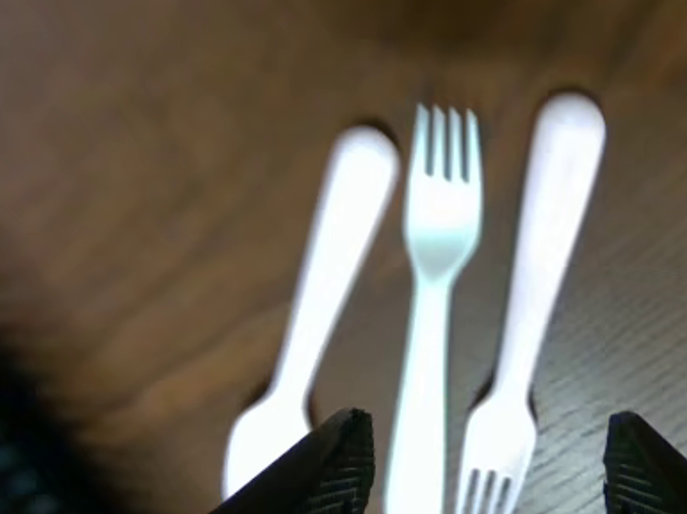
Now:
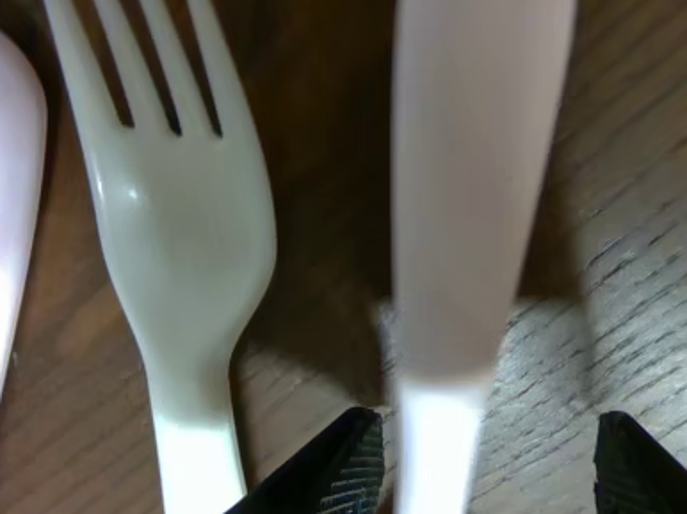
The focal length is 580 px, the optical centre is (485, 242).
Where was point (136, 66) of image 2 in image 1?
[439, 152]
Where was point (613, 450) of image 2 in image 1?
on the gripper
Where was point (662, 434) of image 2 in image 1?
[666, 351]
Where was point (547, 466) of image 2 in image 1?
[603, 366]
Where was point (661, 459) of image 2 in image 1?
on the gripper
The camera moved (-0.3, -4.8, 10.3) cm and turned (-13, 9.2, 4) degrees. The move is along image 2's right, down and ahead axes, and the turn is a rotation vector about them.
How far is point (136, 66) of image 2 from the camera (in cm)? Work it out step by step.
Match in image 1: (439, 152)
Lens distortion: small
Corrected for the turn = (439, 152) rotated by (13, -9.2, -4) degrees = (325, 12)
Shift in x = 325 - 136 = 189 px
Pixels from centre = 325 - 485 = -160 px
Depth = (focal length * move right - pixels from centre * move ahead) / shift = (580 * (-0.3) - (-160) * 10.3) / 189 = (-174 - (-1648)) / 189 = 1474 / 189 = 7.8 cm
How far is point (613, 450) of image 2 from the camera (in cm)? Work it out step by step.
Match in image 1: it moves with the camera, so can't triangulate
Depth by eye ~ 9.1 cm
